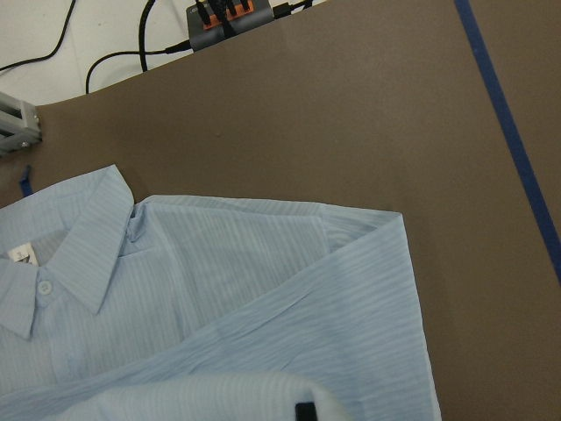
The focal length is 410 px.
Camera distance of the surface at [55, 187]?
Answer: Approximately 360 millimeters
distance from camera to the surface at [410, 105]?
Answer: Approximately 314 millimeters
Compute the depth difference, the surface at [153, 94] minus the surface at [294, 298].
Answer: Approximately 48 millimeters
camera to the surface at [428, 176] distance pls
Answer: Approximately 305 millimeters
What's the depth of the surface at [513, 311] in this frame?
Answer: Approximately 281 millimeters
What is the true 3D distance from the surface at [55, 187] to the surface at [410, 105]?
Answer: Approximately 311 millimeters
